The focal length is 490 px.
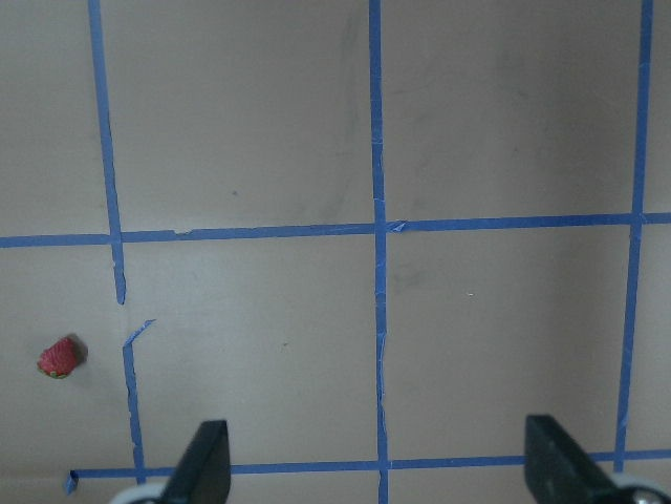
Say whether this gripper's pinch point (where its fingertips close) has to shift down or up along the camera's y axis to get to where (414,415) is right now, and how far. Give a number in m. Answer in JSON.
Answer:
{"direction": "down", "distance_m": 0.100}

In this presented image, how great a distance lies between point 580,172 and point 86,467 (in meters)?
0.554

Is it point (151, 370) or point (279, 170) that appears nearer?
point (279, 170)

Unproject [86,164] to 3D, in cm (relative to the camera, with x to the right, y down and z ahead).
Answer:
(-22.7, -8.1, 43.9)

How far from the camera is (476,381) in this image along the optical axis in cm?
47.1

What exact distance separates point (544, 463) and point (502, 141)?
1.165 ft

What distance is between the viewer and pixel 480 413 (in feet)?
1.563

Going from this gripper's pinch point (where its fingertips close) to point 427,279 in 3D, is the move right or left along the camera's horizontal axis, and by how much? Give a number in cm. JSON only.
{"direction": "right", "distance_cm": 7.2}

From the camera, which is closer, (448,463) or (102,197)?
(102,197)

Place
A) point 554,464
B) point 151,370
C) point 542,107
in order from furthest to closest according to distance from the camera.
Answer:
point 151,370
point 542,107
point 554,464

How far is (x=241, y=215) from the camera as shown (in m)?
0.447

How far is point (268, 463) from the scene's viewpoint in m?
0.484

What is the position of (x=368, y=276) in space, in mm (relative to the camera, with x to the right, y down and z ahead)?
(29, 21, 455)

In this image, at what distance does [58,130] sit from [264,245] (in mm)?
210

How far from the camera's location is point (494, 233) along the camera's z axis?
44.9 cm

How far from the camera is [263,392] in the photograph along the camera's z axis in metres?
0.473

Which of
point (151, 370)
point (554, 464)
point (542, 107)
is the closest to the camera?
point (554, 464)

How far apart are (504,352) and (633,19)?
317 millimetres

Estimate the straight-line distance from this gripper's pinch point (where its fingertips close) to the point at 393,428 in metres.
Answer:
0.341

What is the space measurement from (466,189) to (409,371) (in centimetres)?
18.0

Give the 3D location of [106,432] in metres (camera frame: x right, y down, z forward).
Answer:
(-0.228, 0.176, 0.479)

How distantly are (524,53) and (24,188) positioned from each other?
464 millimetres

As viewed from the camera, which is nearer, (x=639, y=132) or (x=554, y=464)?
(x=554, y=464)

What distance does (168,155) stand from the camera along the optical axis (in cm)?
43.8

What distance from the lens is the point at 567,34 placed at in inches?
16.60

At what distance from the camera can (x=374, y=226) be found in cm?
44.8

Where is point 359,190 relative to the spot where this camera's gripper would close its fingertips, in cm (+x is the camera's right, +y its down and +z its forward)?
(0.8, -11.6, 28.3)
